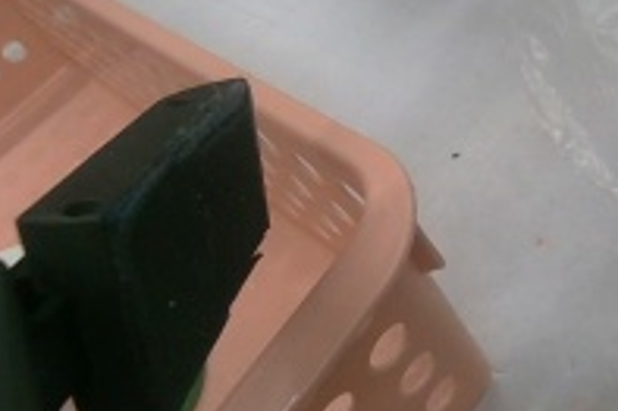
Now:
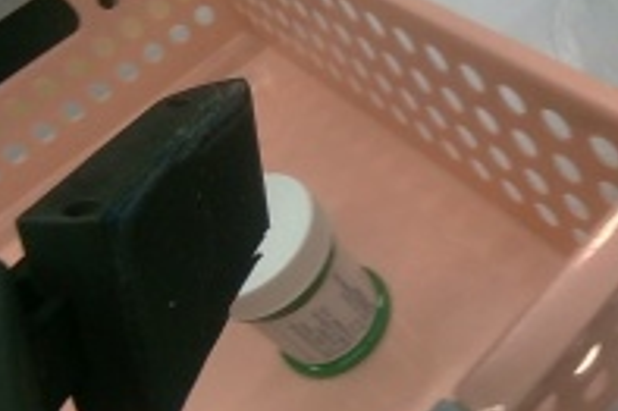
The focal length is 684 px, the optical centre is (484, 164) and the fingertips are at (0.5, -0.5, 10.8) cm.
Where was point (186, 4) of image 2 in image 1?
out of view
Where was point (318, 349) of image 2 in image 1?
out of view
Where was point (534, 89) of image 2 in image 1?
[286, 138]
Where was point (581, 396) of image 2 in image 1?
out of view
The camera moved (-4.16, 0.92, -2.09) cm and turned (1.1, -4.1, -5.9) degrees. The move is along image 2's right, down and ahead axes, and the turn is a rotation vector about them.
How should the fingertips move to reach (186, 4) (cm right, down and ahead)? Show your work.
In image 1: out of view, so can't triangulate
Depth by eye ≈ 32.2 cm
Right of the camera = (x - centre x) * depth / focal length = (186 - 484) * 32.2 / 684 = -14.0 cm
Down from the camera = (y - centre y) * depth / focal length = (4 - 164) * 32.2 / 684 = -7.5 cm
From the fingertips = (right, down, depth) - fingertips = (-14.0, -7.5, 32.2) - (0.5, -0.5, 10.8) = (-14.5, -7.0, 21.4) cm
Between the fingers? no
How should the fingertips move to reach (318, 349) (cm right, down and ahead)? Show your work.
In image 1: out of view, so can't triangulate
Depth by eye ≈ 20.1 cm
Right of the camera = (x - centre x) * depth / focal length = (318 - 484) * 20.1 / 684 = -4.9 cm
Down from the camera = (y - centre y) * depth / focal length = (349 - 164) * 20.1 / 684 = 5.4 cm
From the fingertips = (right, down, depth) - fingertips = (-4.9, 5.4, 20.1) - (0.5, -0.5, 10.8) = (-5.4, 5.9, 9.3) cm
Between the fingers? no
